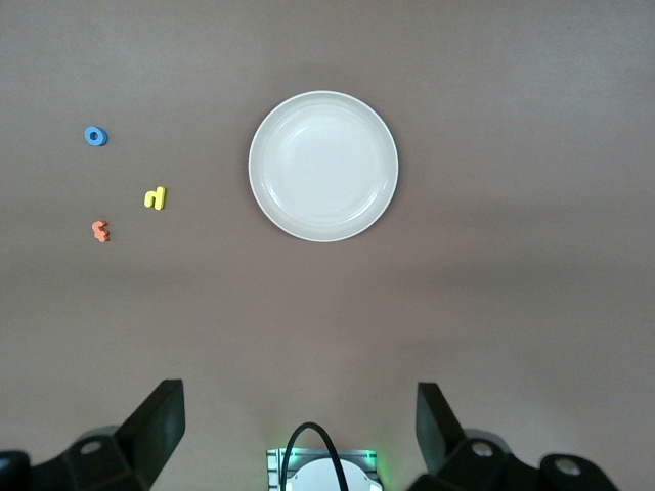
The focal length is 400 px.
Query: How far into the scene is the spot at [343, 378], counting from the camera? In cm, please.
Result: 65.3 cm
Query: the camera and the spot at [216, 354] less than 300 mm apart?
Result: no
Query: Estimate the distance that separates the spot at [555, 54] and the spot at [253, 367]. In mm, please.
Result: 624 mm
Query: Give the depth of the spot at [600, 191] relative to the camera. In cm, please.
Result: 55.2 cm
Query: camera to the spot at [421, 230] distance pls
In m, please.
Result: 0.573 m
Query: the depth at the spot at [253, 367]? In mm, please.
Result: 649 mm
